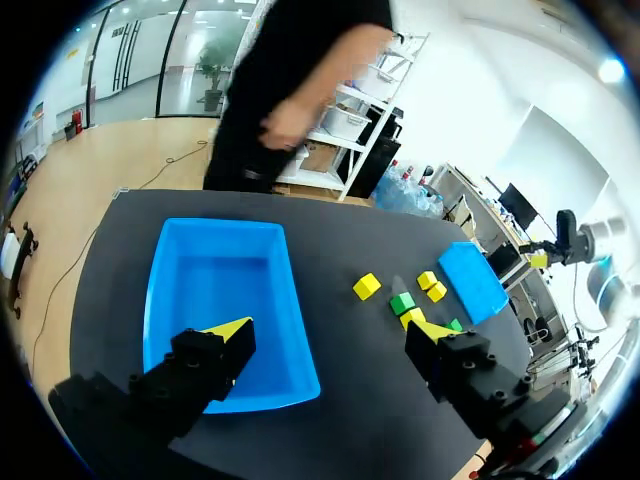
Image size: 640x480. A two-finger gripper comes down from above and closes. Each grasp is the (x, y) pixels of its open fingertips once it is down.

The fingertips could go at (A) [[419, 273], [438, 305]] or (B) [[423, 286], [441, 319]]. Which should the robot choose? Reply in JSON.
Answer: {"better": "A", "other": "finger_hits_object"}

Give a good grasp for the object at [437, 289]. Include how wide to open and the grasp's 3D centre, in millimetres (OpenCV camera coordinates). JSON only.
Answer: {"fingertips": [[417, 274], [439, 301]], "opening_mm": 84, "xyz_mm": [225, 99, 436]}

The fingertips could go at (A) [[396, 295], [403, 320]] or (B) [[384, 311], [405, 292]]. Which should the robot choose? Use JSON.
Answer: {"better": "B", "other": "blocked"}

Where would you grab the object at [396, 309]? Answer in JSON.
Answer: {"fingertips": [[389, 316], [403, 292]]}

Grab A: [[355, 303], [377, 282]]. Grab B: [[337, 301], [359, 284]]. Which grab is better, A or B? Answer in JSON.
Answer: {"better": "A", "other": "finger_hits_object"}

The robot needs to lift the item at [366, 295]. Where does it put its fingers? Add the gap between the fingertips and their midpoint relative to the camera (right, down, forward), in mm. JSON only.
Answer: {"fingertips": [[350, 279], [373, 303]], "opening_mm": 59, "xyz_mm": [55, 81, 354]}

